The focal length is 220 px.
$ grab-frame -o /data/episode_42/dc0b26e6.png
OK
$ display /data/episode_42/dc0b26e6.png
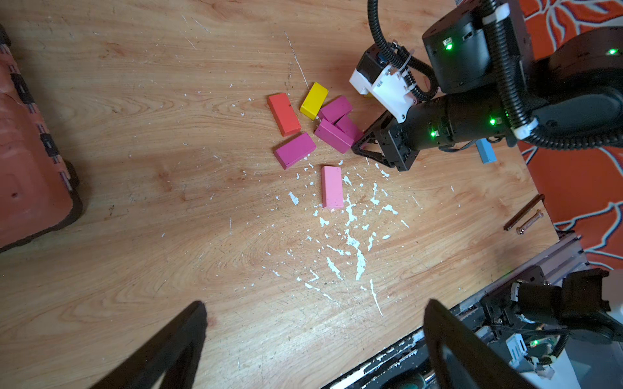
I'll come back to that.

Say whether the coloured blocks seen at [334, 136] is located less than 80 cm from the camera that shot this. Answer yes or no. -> Yes
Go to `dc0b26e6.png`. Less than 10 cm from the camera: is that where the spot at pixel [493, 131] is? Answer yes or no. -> No
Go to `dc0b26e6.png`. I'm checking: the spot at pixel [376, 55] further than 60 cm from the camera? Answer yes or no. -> No
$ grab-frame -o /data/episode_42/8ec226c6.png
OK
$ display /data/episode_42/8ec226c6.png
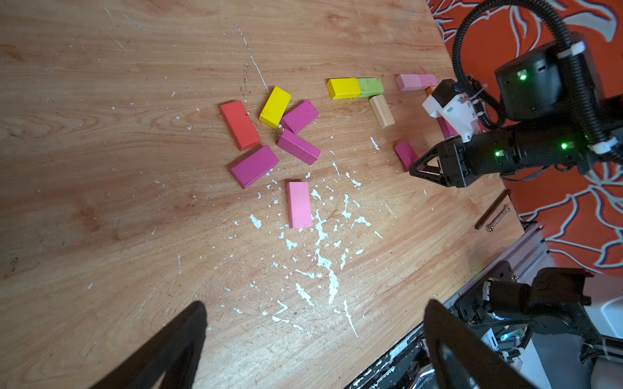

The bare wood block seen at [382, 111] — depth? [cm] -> It's about 41.9 cm away.
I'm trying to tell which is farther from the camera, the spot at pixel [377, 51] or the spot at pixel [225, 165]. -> Probably the spot at pixel [377, 51].
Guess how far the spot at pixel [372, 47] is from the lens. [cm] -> The camera is 47.1 cm from the spot at pixel [372, 47].
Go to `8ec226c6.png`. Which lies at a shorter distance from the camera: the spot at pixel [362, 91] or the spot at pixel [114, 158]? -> The spot at pixel [114, 158] is closest.
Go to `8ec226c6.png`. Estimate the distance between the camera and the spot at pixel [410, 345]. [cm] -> 34.1 cm or so.
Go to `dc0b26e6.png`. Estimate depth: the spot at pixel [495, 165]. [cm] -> Maybe 50.6 cm.
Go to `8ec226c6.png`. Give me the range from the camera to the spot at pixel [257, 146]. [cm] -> The camera is 31.0 cm from the spot at pixel [257, 146].
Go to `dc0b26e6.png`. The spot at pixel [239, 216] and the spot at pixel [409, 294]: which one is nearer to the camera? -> The spot at pixel [239, 216] is closest.
